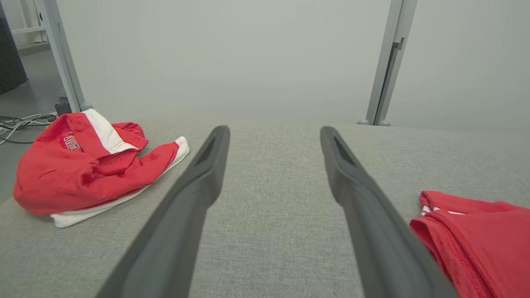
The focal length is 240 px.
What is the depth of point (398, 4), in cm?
62.7
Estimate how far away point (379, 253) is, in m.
0.056
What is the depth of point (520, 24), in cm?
61.8
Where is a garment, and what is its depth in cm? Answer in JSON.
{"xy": [83, 173], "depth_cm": 24.4}
